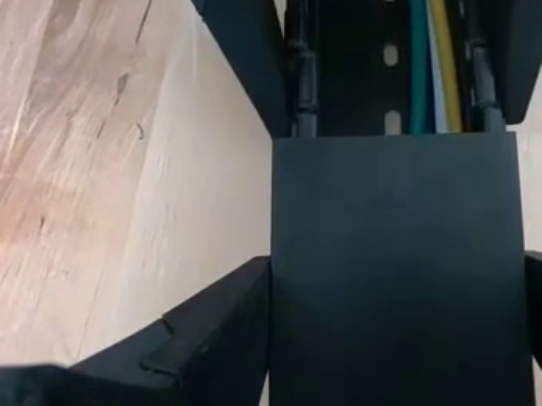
What distance separates the spot at (472,197) from the camera? Roughly is fine.
0.09 m.
What distance separates the spot at (11,344) from the camera? Roughly is fine.
0.15 m.
What distance separates the spot at (481,58) from the camera? Roughly is fine.
0.10 m.
What distance separates the spot at (481,25) from the camera? Roughly is fine.
0.10 m.
What distance separates the spot at (360,158) from the camera? Roughly is fine.
0.09 m.
What distance separates the spot at (494,161) from the camera? Roughly is fine.
0.09 m.
